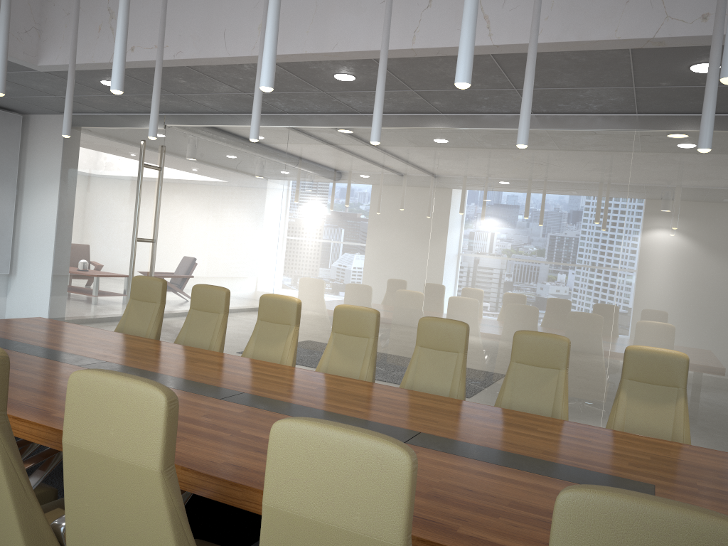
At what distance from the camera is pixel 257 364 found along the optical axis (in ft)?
16.7

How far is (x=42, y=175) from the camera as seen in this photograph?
9.79m

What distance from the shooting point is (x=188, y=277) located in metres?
8.52

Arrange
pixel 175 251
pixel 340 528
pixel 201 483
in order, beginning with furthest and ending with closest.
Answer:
pixel 175 251
pixel 201 483
pixel 340 528

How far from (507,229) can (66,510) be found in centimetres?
536

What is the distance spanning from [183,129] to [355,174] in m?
2.71

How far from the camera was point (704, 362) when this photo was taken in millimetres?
5939

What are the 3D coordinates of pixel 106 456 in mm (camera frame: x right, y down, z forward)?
(-832, 593, 2035)

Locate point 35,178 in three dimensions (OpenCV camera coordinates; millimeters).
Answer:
(-5139, -1472, 9854)

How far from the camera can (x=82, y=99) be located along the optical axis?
326 inches

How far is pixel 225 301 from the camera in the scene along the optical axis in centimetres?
611

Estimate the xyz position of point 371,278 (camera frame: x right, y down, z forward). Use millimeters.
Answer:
(88, 63, 7390)

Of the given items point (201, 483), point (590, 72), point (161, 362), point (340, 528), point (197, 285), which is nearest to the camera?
point (340, 528)

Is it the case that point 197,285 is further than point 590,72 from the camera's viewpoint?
Yes

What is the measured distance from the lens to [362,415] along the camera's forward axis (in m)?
3.83

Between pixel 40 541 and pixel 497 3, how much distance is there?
4335 mm

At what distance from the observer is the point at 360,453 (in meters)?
1.66

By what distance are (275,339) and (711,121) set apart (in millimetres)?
3865

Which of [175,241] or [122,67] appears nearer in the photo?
[122,67]

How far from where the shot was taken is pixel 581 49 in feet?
14.9

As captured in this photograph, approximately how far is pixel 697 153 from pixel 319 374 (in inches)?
163

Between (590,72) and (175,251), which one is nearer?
(590,72)

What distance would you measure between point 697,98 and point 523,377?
2915 millimetres
